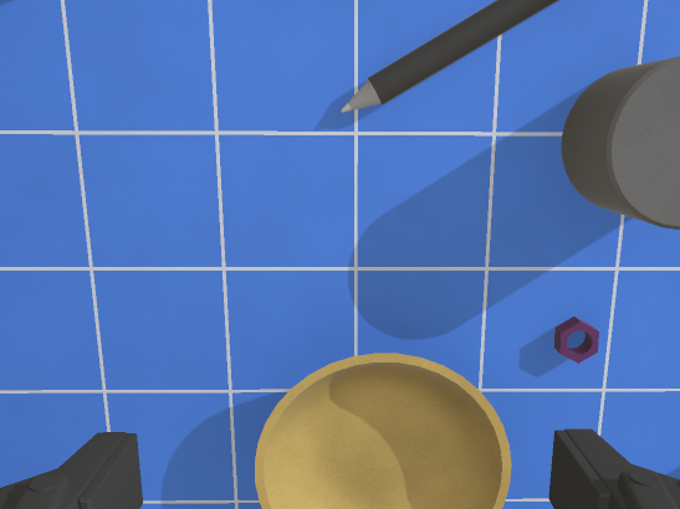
Can you tell which is nearer the fingertips, the pen at [444, 51] or the bowl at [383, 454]? Use a full sentence. Answer: Of the pen at [444, 51] and the bowl, the manipulator's fingertips sit nearer to the bowl.
you're the gripper. is the cylinder less than 7 centimetres from your fingertips? Answer yes or no. Answer: no
How much left-right adjustment before the fingers are lined up with the nut? Report lengths in centimetres. Use a full sentence. Answer: The off-center distance of the nut from the gripper centerline is 8.0 centimetres to the right.
Work out how far left or right the surface at [557, 361] is from the claw. Report lengths in centimetres. Use a full sentence. Answer: To line the gripper up with the surface at [557, 361], it needs to move 7.4 centimetres to the right.
What is the depth value of the nut? Report lengths in centimetres. Use a full sentence. Answer: The distance from the camera to the nut is 22.0 centimetres.
How far in the gripper's pointing direction does the surface at [557, 361] lie beyond the fingertips? Report lengths in centimetres. Use a full sentence. Answer: In the pointing direction, the distance still to close between the jaws and the surface at [557, 361] is 8.8 centimetres.
